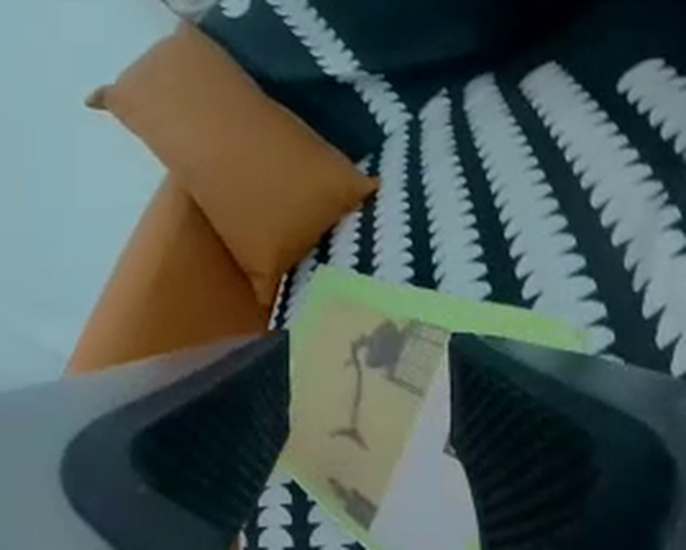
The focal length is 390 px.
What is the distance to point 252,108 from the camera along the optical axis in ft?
1.346

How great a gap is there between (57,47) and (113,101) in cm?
29.4

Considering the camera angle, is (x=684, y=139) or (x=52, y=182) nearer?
(x=684, y=139)

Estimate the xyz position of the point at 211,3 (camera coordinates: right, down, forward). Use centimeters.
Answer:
(-19.9, -37.3, 44.6)

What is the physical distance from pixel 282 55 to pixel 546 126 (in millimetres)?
338

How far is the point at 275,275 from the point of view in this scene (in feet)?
1.376

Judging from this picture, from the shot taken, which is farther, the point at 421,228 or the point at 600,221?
the point at 421,228

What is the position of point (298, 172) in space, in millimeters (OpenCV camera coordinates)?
(-50, -109, 408)

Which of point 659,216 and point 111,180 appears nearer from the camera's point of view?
point 659,216

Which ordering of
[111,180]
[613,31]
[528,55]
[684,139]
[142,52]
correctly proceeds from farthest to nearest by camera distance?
1. [111,180]
2. [142,52]
3. [528,55]
4. [613,31]
5. [684,139]

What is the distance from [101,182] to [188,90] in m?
0.507

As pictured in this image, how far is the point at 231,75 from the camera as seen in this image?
16.24 inches

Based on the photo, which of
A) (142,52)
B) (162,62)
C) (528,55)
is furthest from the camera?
(142,52)

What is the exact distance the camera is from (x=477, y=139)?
13.51 inches

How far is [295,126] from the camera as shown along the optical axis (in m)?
0.421

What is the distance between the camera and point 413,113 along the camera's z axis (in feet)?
1.487

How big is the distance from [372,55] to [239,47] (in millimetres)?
182

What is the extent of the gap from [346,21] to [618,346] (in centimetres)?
42.7

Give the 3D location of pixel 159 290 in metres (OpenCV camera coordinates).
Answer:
(-0.201, 0.024, 0.420)

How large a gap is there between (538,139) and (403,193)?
0.146m

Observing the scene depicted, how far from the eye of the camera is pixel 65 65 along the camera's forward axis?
54.6cm

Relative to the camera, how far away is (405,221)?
14.09 inches

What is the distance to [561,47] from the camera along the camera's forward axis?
31.4 centimetres
